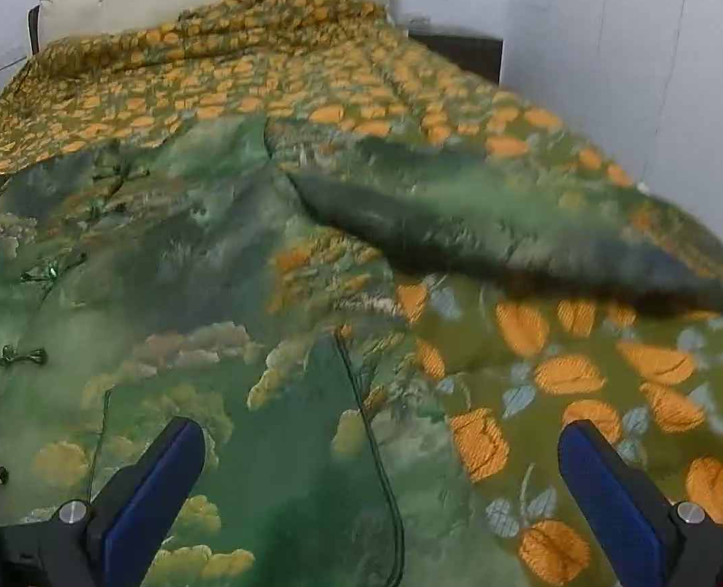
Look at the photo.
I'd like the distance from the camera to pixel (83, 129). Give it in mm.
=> Pixel (83, 129) sits about 660 mm away.
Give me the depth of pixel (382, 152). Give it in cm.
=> It's about 39.3 cm away.
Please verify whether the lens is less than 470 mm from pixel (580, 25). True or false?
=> False.
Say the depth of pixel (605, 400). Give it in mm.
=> Maybe 185 mm.
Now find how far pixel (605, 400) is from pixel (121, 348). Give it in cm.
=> Approximately 28.6 cm.
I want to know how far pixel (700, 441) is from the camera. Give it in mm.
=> Maybe 149 mm.
